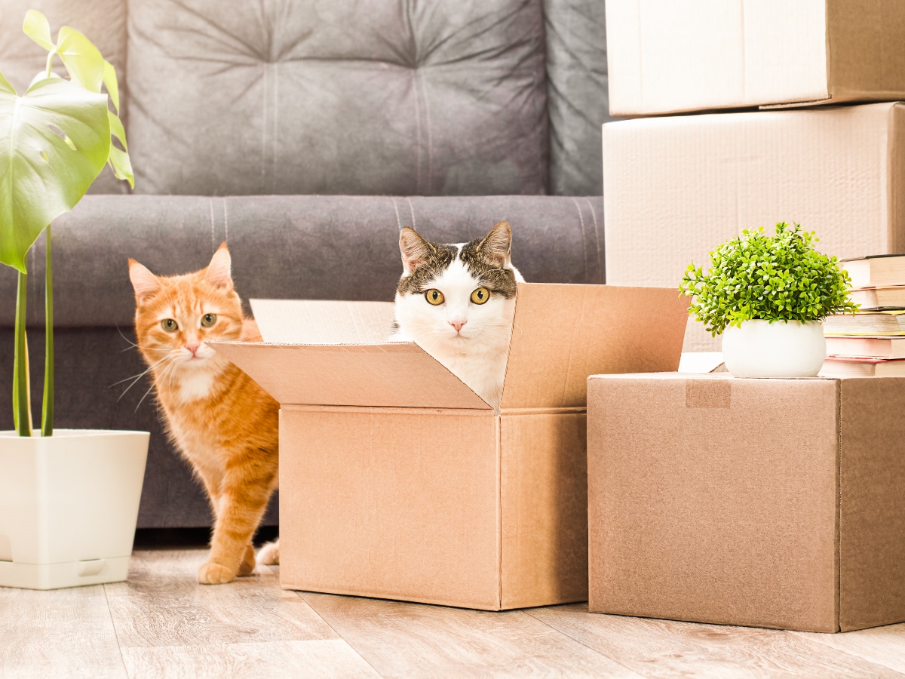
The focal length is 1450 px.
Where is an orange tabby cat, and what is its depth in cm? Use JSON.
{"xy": [213, 403], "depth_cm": 150.7}
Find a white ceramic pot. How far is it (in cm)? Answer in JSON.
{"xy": [774, 348], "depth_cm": 120.9}
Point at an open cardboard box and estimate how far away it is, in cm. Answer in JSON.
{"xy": [443, 447], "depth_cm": 127.6}
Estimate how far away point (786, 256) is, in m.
1.209
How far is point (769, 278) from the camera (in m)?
1.202
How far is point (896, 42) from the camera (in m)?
1.399
